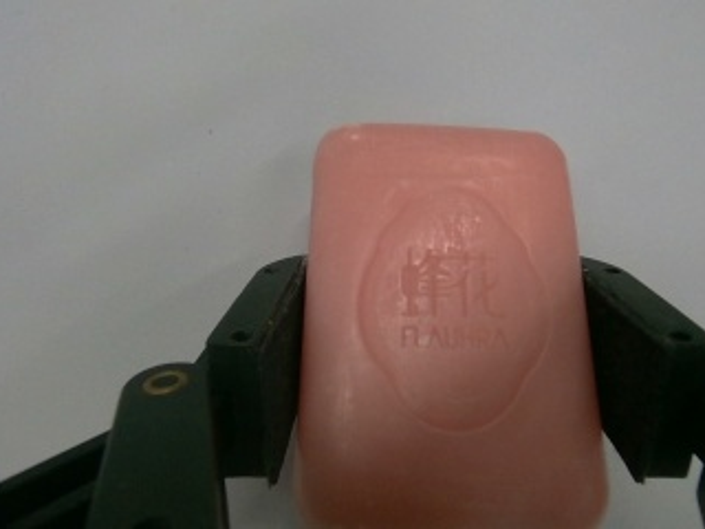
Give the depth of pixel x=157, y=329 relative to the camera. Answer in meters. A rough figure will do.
0.11 m
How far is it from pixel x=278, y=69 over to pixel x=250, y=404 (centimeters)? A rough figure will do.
10 cm
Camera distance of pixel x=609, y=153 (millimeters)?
124 mm
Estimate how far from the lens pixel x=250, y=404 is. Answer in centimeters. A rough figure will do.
7 cm
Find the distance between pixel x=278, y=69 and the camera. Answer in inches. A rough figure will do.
5 in
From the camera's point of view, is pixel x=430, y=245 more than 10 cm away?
nope
